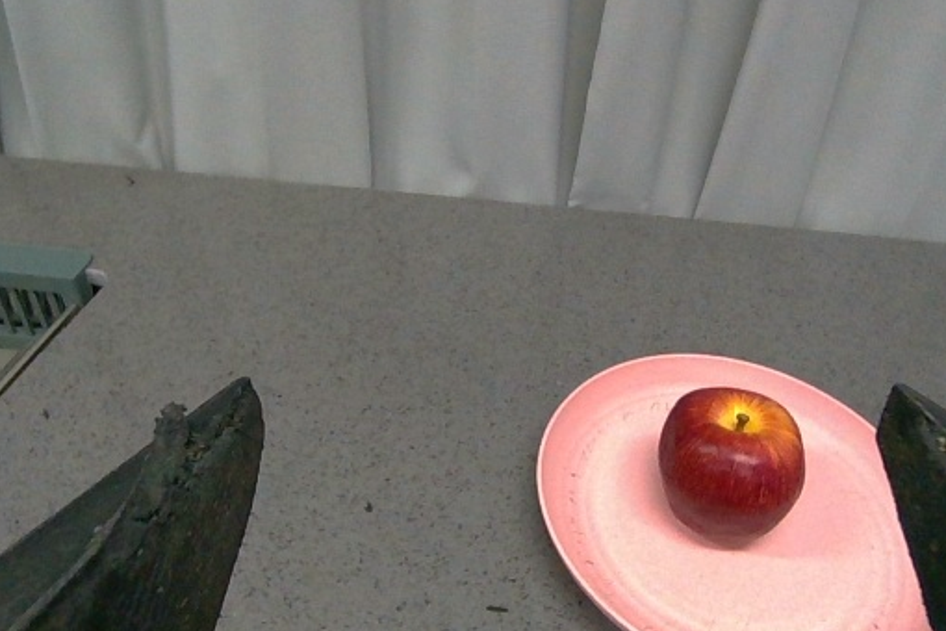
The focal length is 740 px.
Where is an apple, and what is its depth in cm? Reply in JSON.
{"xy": [729, 444], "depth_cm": 38.2}
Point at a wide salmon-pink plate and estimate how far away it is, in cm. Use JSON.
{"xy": [813, 611], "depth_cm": 37.9}
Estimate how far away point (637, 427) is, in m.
0.48
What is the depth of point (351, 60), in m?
0.68
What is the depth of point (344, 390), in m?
0.51
